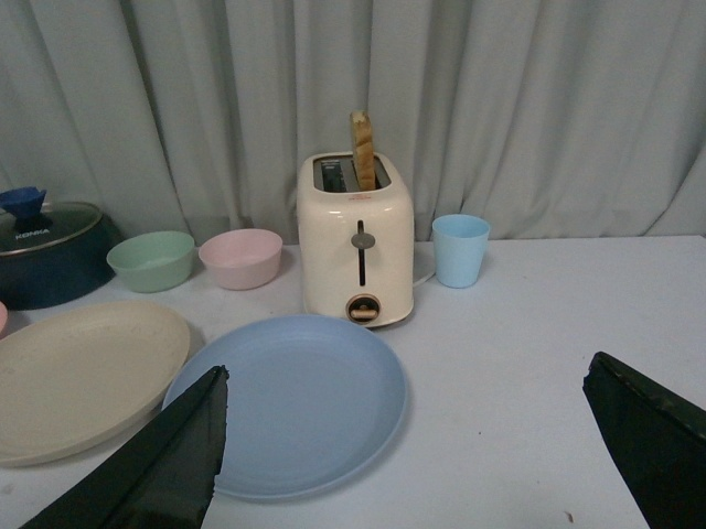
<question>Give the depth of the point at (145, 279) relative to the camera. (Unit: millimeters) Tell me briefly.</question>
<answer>Around 600 millimeters.</answer>
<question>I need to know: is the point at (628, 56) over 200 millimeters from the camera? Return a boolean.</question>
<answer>true</answer>
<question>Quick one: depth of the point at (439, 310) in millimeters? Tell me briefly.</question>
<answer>572 millimeters.</answer>
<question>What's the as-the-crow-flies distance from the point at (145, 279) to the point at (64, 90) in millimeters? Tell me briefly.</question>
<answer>Looks like 266 millimeters.</answer>
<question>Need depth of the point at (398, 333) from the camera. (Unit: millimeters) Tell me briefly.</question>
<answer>533 millimeters.</answer>
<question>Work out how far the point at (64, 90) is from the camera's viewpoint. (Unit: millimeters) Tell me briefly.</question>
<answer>It's 570 millimeters away.</answer>
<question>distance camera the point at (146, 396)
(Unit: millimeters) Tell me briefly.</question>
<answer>444 millimeters, roughly.</answer>
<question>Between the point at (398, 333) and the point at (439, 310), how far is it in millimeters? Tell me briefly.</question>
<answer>Estimated: 73 millimeters.</answer>
